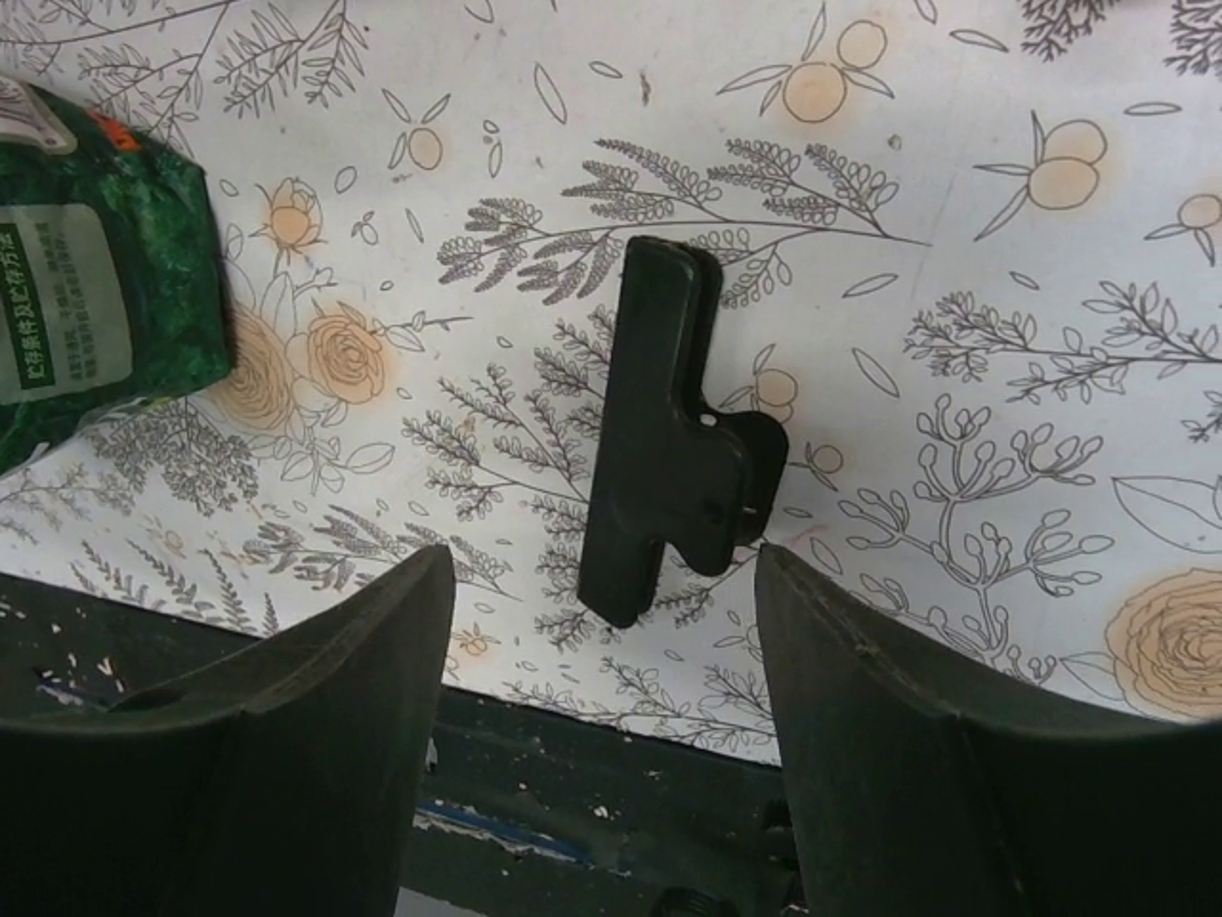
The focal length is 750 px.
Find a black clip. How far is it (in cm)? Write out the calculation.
Pixel: (669, 430)
Edges: (601, 427), (787, 454)
Size in the image = sqrt((787 - 601)^2 + (454 - 427)^2) = 188 px
Real size ≈ 4.4 cm
Depth = focal length * real size / size in the image = 750 * 4.4 / 188 = 17.6 cm
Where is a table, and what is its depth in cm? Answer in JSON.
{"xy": [573, 803], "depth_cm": 26.1}
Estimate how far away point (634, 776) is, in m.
0.243
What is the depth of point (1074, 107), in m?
0.129
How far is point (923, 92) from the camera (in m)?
0.136
